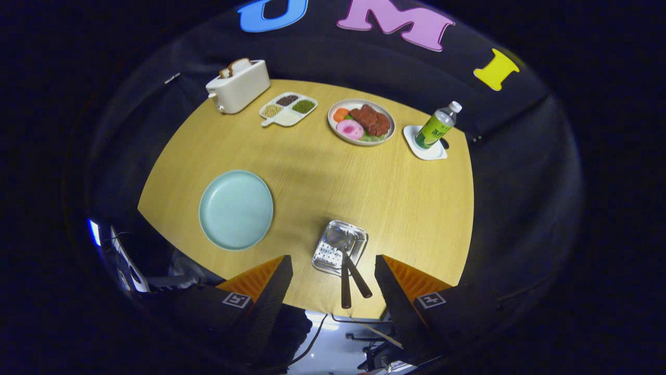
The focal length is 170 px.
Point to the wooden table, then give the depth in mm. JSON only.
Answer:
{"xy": [395, 198], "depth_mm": 394}

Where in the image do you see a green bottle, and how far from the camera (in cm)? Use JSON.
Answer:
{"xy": [437, 126], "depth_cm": 33.0}

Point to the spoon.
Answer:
(359,281)

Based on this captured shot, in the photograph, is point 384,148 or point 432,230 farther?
point 384,148

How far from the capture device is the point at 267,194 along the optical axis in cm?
35.4

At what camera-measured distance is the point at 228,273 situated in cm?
29.3

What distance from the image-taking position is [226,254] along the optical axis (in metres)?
0.310

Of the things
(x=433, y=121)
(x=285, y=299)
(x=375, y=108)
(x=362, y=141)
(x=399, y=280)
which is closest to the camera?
(x=399, y=280)

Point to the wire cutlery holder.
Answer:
[340,247]

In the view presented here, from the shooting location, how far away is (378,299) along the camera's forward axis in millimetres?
300

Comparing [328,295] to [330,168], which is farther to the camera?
[330,168]

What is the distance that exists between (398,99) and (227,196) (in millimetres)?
703

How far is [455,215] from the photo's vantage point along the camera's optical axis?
38.8cm

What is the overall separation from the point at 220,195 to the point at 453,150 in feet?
2.335

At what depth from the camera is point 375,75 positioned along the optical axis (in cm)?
45.8

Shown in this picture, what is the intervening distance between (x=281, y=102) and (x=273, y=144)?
19.7cm

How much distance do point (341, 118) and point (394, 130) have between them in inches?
6.30

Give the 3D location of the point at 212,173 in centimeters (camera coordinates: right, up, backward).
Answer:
(-35.0, 6.8, -38.0)

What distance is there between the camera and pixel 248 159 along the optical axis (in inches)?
15.89

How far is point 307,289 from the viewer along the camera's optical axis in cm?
30.3

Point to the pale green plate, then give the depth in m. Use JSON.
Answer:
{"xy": [235, 209], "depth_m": 0.349}

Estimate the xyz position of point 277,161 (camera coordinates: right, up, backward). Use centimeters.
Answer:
(-15.3, 9.5, -40.8)

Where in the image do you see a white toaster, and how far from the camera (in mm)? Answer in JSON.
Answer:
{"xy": [238, 86], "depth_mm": 362}
